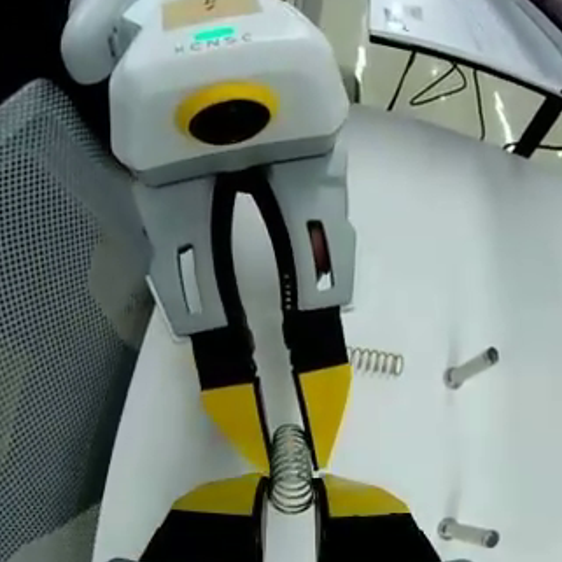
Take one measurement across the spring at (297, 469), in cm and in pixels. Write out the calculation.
Real size ≈ 1.6 cm
Edges: (270, 469), (314, 469)
Apparent size = 314 − 270 = 44 px
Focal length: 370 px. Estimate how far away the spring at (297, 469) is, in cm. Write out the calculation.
Depth = focal length × real size ÷ apparent size = 370 × 1.6 ÷ 44 = 13.5 cm
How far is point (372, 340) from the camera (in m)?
0.273
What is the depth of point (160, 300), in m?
0.138
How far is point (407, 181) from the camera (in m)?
0.343
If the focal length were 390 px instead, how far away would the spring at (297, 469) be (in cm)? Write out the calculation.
Depth = focal length × real size ÷ apparent size = 390 × 1.6 ÷ 44 = 14.2 cm
